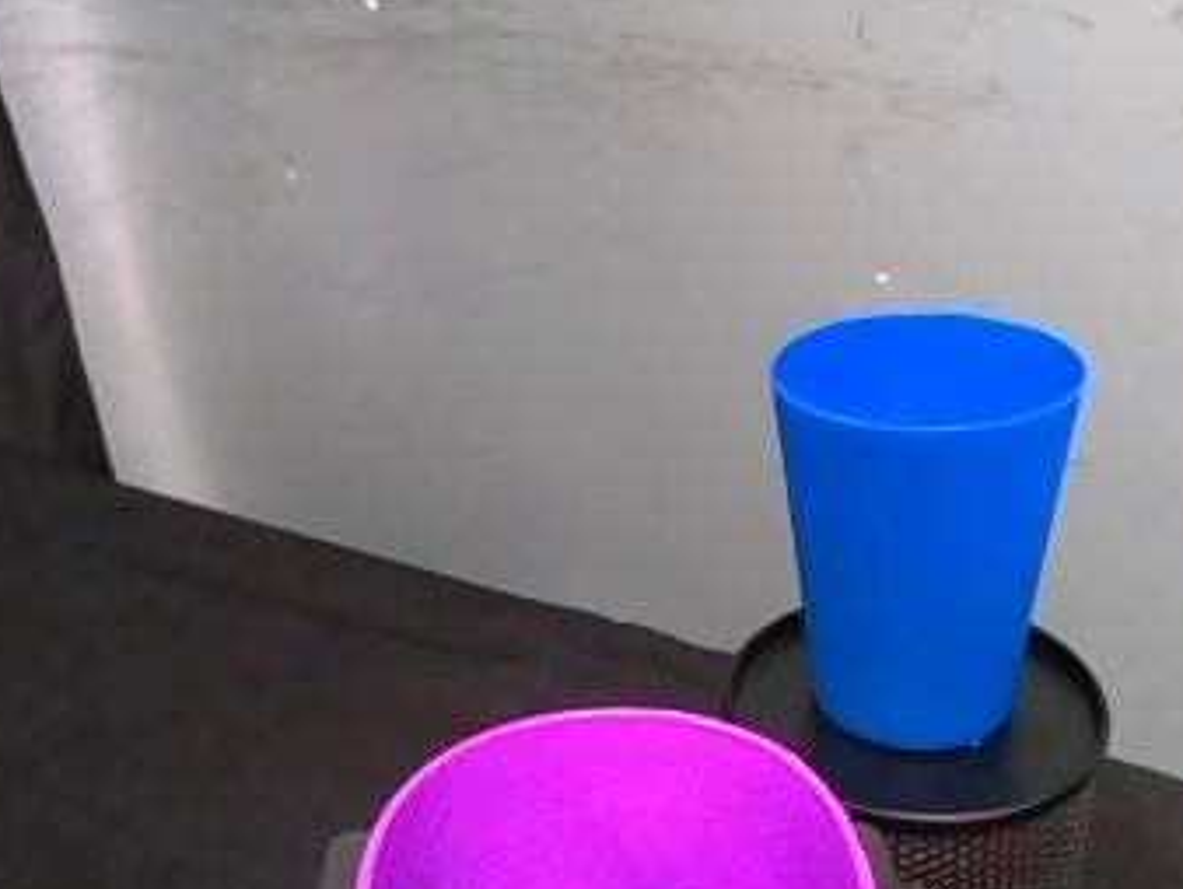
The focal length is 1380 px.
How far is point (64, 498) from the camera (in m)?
0.665
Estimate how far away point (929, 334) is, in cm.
31.1
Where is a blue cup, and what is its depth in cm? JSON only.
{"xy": [901, 516], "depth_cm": 27.0}
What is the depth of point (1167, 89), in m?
0.624
